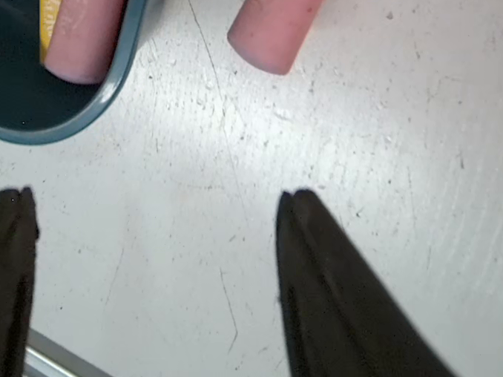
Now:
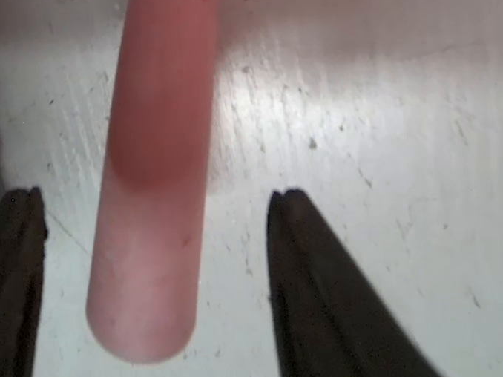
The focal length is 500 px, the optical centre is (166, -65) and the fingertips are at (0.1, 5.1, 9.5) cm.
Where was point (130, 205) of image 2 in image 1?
out of view
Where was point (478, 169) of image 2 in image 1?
[496, 70]
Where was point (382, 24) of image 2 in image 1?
out of view
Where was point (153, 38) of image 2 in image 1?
out of view
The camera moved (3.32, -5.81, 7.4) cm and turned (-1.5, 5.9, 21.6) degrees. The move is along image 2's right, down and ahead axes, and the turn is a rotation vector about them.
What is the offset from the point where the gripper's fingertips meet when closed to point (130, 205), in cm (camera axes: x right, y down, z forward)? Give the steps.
Match in image 1: out of view, so can't triangulate
Estimated depth: about 10.8 cm
Right of the camera: about -0.8 cm
Down from the camera: about 5.4 cm
Offset = (right, down, depth) - fingertips = (-0.8, 5.4, 10.8) - (0.1, 5.1, 9.5) = (-0.9, 0.3, 1.3) cm
Would closing now pinch that exact spot? maybe
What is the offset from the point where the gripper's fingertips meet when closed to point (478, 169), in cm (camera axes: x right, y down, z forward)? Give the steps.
Match in image 1: (496, 70)
Lens distortion: small
With the camera's turn undone = (496, 70) rotated by (1.5, -5.9, -21.6) degrees = (448, -64)
Shift in y = -64 - 169 = -233 px
Pixels from centre = -64 - (-65) = 1 px
Depth = (focal length * move down - pixels from centre * move ahead) / shift = (500 * (-5.81) - 1 * 7.4) / (-233) = (-2905 - 7.4) / (-233) = -2912.4 / (-233) = 12.5 cm
Right of the camera: about 7.9 cm
Down from the camera: about 5.5 cm
Offset = (right, down, depth) - fingertips = (7.9, 5.5, 12.5) - (0.1, 5.1, 9.5) = (7.8, 0.4, 3.0) cm
Would closing now pinch that exact spot? no
